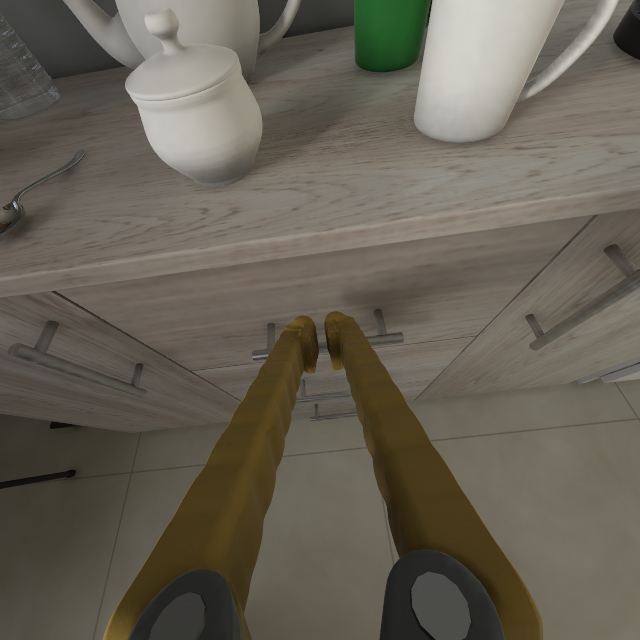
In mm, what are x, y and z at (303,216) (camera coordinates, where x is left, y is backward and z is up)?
(12, -194, 77)

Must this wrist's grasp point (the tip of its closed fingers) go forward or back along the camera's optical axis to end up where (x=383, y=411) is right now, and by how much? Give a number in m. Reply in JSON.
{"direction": "back", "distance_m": 0.132}

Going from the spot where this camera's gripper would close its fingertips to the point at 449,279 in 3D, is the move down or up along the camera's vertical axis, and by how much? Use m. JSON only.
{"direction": "up", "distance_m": 0.057}

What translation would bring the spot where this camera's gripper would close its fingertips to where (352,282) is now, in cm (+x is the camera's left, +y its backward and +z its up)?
(-3.1, -2.4, 5.2)

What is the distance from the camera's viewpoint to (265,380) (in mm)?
138

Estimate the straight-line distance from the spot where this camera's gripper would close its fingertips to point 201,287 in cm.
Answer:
12.1

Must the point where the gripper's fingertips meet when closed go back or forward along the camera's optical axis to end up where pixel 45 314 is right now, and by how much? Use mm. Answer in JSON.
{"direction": "forward", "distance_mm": 24}

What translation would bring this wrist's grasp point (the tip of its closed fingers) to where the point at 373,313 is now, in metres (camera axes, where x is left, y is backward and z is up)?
(-0.063, -0.081, 0.023)

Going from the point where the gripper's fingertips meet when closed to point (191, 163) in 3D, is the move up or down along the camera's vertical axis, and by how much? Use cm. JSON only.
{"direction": "up", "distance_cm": 12.9}

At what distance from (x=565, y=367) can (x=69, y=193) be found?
92.7 cm

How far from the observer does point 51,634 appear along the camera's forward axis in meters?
0.691

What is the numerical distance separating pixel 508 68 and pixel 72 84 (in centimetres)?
56.4

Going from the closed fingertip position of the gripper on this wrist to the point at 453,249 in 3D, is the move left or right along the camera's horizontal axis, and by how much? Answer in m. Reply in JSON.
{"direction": "right", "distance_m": 0.115}

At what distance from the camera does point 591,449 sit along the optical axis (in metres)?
0.766

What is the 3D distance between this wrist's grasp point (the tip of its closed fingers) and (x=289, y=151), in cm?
17.2

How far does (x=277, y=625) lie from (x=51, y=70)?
1223 millimetres

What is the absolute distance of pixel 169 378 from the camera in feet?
1.460

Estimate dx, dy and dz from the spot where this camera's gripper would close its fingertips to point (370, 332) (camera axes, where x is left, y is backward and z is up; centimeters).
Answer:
(-6.8, -12.6, -0.2)

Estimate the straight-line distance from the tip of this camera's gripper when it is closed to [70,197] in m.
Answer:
0.262

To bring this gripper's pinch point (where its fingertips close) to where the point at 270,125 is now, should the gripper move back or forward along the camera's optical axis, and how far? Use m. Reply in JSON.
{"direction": "forward", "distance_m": 0.032}
